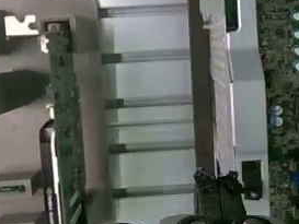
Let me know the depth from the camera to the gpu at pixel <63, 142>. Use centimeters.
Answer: The depth is 31.9 cm.
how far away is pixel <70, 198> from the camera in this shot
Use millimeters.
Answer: Roughly 332 mm from the viewpoint.
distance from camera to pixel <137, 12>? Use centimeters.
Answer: About 37.2 cm from the camera.
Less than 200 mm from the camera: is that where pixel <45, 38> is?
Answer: no
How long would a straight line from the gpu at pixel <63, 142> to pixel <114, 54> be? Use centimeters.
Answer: Roughly 9.9 cm in a straight line.
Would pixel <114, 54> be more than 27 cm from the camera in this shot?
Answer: yes
